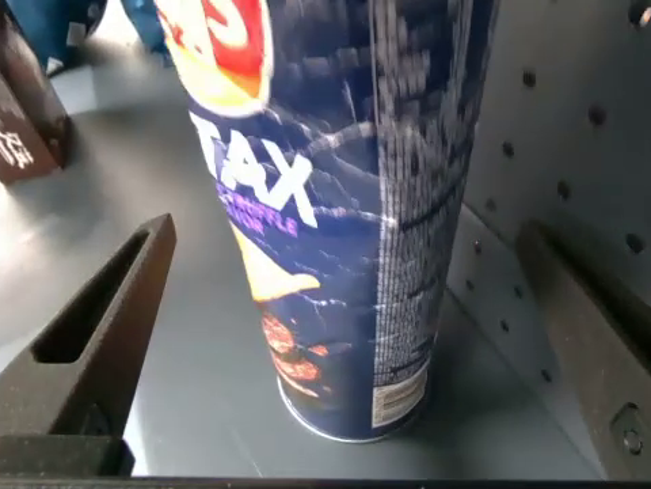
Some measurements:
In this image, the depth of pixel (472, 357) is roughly 190mm.
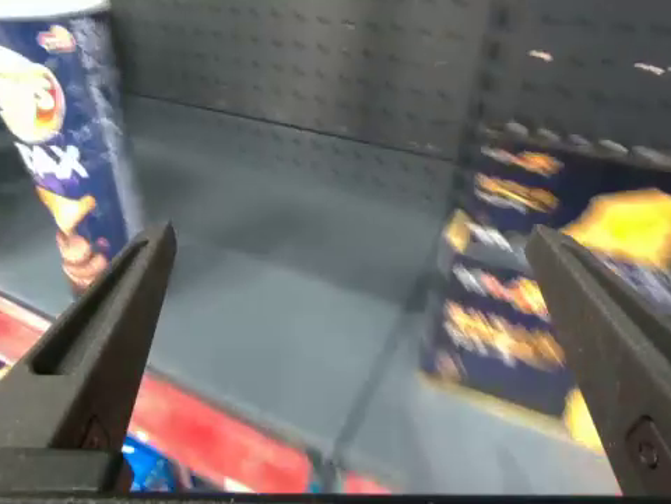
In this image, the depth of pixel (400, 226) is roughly 479mm.
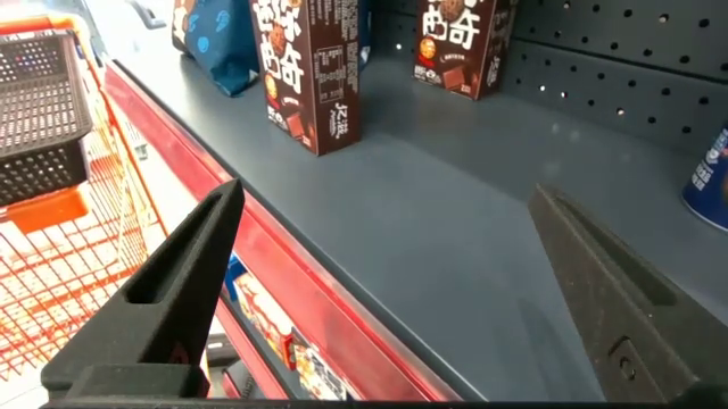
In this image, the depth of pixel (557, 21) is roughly 356mm.
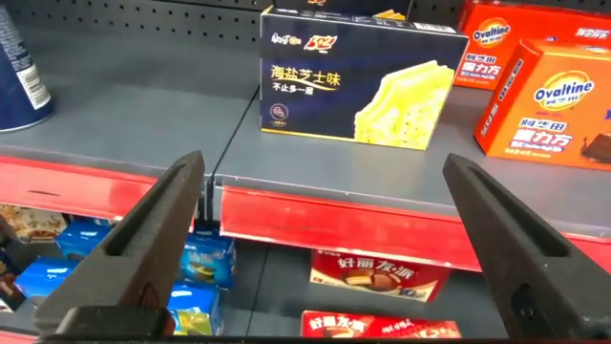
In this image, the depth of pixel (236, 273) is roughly 672mm.
